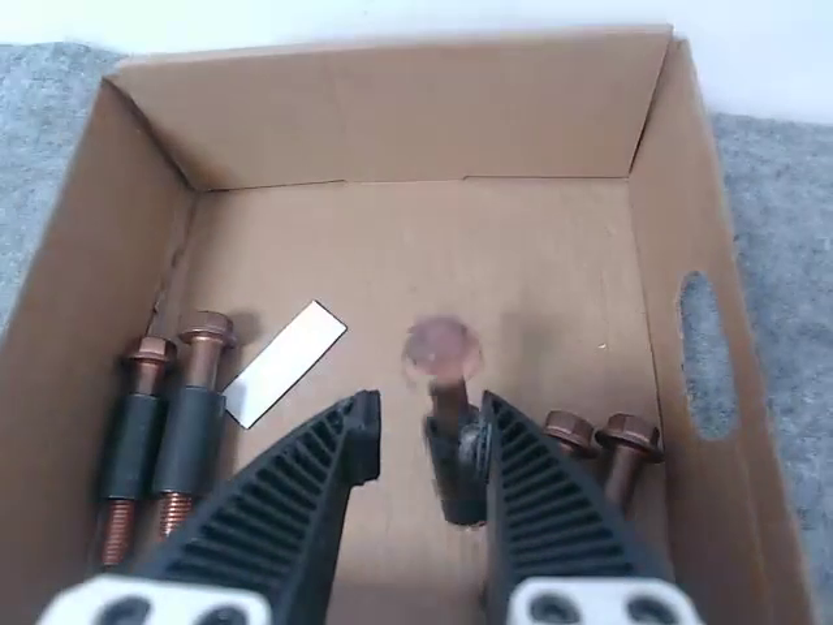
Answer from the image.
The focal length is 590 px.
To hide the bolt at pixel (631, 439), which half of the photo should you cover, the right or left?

right

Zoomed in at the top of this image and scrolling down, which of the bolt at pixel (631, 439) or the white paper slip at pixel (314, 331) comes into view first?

the white paper slip

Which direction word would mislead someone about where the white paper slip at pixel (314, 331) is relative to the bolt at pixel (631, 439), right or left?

right

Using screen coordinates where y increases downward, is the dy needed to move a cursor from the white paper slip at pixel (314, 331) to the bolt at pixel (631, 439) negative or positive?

positive

